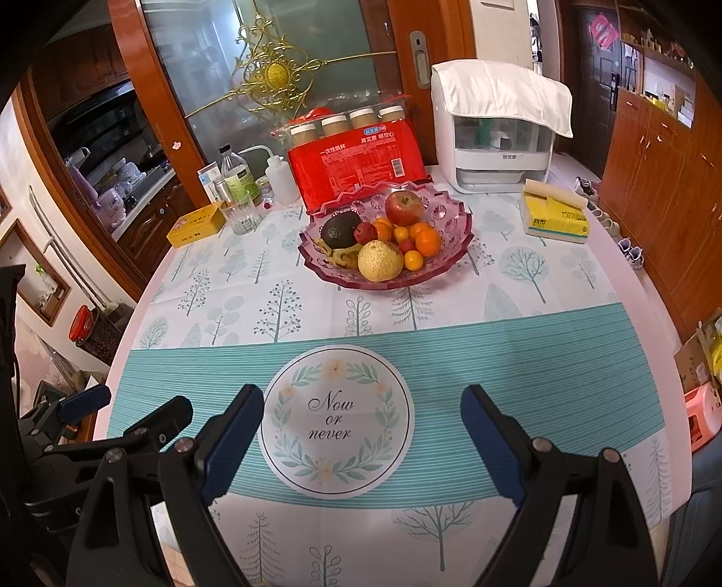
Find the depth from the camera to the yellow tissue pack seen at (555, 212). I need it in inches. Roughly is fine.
That's 15 inches.
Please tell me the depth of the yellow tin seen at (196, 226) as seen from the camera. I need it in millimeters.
About 622 millimeters from the camera.
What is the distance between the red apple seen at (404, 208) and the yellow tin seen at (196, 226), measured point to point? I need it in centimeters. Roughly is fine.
~55 centimeters
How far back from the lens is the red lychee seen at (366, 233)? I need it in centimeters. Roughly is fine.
Approximately 41 centimeters.
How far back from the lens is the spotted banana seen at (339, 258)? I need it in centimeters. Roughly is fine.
Somewhere near 40 centimeters.
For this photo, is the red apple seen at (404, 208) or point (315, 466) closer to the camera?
Point (315, 466) is in front.
